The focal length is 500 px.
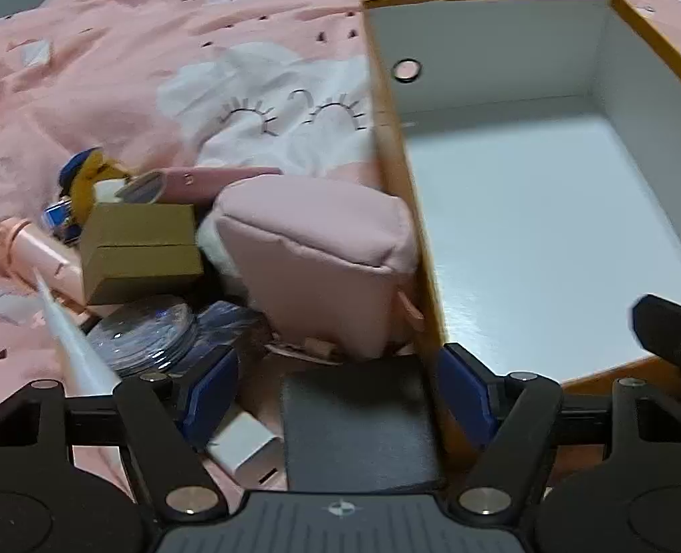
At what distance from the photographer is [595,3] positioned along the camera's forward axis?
1.066 feet

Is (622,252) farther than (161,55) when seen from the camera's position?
No

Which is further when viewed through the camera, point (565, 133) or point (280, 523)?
point (565, 133)

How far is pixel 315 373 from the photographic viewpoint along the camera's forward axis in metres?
0.259

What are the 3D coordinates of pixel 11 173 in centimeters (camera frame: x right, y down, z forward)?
(-27.0, -7.8, 34.0)

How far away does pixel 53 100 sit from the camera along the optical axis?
0.400 metres

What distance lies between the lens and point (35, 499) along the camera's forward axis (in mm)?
56

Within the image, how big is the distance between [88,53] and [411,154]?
0.412m

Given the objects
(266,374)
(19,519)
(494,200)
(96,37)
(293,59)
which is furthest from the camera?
(96,37)

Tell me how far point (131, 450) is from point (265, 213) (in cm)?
14.5

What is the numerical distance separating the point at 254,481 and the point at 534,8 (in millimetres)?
385

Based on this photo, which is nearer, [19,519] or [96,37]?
[19,519]

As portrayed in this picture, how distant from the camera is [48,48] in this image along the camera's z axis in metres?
0.477

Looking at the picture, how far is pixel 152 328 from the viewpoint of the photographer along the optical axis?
25.7 cm

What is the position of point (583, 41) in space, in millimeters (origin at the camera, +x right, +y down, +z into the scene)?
(210, -198, 357)

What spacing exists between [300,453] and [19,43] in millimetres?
588

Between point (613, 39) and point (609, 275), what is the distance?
0.201 meters

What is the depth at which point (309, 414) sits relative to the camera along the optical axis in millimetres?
245

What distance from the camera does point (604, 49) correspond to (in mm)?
355

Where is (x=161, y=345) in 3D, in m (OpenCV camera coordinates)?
(-0.092, 0.037, 0.246)

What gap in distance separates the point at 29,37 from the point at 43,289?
0.485m

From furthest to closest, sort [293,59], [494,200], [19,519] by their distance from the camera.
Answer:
1. [293,59]
2. [494,200]
3. [19,519]

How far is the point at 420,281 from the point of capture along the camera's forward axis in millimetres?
208
